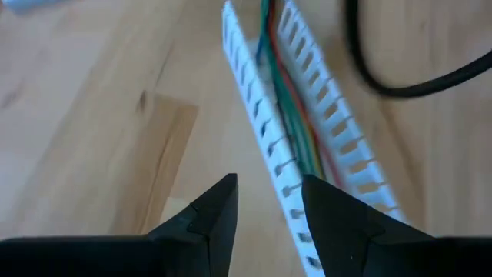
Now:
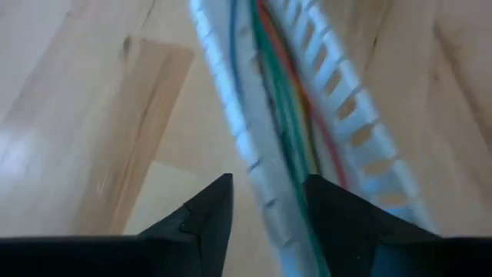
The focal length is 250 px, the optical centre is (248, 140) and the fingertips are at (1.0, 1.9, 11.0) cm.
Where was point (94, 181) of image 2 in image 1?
[120, 215]
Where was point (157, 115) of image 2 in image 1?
[171, 159]
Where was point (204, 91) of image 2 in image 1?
[208, 140]
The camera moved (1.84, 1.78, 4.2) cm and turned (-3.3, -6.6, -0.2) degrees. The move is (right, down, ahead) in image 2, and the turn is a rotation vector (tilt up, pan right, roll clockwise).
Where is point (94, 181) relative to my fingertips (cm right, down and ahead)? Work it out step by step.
Match in image 1: (120, 215)
Lens distortion: small
With the camera's turn undone = (120, 215) rotated by (3.3, 6.6, 0.2) degrees = (156, 196)
Parallax in x = 156 - 94 = 62 px
Pixels from centre = 156 - 248 = -92 px
Depth = (focal length * move right - pixels from centre * move ahead) / parallax = (250 * 1.84 - (-92) * 4.2) / 62 = (460 - (-386.4)) / 62 = 846.4 / 62 = 13.7 cm
Right of the camera = (x - centre x) * depth / focal length = (94 - 248) * 13.7 / 250 = -8.4 cm
Down from the camera = (y - centre y) * depth / focal length = (181 - 140) * 13.7 / 250 = 2.2 cm
From the fingertips = (right, down, depth) - fingertips = (-8.4, 2.2, 13.7) - (1.0, 1.9, 11.0) = (-9.4, 0.3, 2.7) cm
Is that point where the fingertips would close? no
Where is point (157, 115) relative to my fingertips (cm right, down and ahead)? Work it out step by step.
Match in image 1: (171, 159)
Lens distortion: small
With the camera's turn undone = (171, 159) rotated by (3.3, 6.6, 0.2) degrees = (202, 144)
Parallax in x = 202 - 157 = 45 px
Pixels from centre = 202 - 248 = -46 px
Depth = (focal length * move right - pixels from centre * move ahead) / parallax = (250 * 1.84 - (-46) * 4.2) / 45 = (460 - (-193.2)) / 45 = 653.2 / 45 = 14.5 cm
Right of the camera = (x - centre x) * depth / focal length = (157 - 248) * 14.5 / 250 = -5.3 cm
Down from the camera = (y - centre y) * depth / focal length = (115 - 140) * 14.5 / 250 = -1.4 cm
From the fingertips = (right, down, depth) - fingertips = (-5.3, -1.4, 14.5) - (1.0, 1.9, 11.0) = (-6.3, -3.3, 3.5) cm
Is that point where the fingertips would close? no
